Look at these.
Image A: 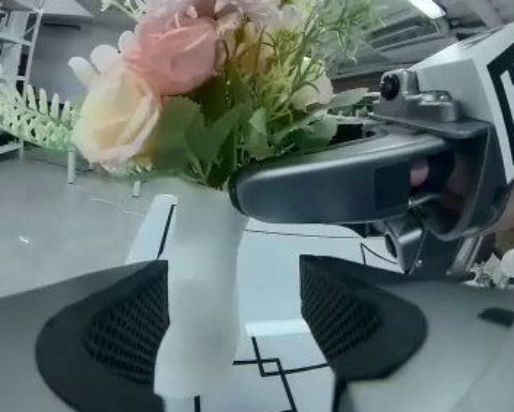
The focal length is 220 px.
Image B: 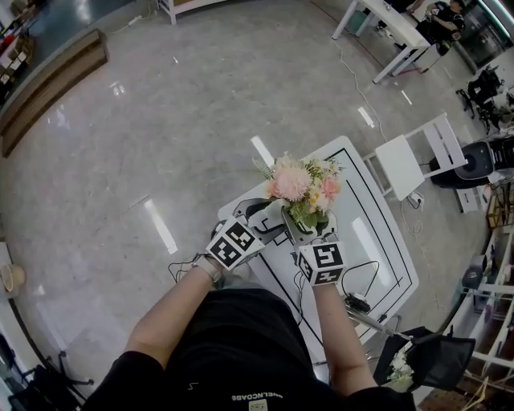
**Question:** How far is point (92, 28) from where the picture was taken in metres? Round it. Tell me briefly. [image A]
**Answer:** Measured from the camera, point (92, 28) is 3.2m away.

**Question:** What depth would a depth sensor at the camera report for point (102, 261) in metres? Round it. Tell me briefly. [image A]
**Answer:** The depth of point (102, 261) is 1.2m.

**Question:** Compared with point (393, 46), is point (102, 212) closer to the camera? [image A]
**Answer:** yes

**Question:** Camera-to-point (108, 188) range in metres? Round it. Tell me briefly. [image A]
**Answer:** The camera sees point (108, 188) at a depth of 2.0m.

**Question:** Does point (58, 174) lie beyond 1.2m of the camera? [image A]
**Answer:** yes

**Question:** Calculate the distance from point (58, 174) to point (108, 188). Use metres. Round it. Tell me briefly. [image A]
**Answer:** distance from point (58, 174) to point (108, 188) is roughly 0.6m

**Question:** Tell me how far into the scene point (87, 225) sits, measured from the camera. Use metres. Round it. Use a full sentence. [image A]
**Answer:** As far as I can tell, point (87, 225) is 1.4m from the camera.

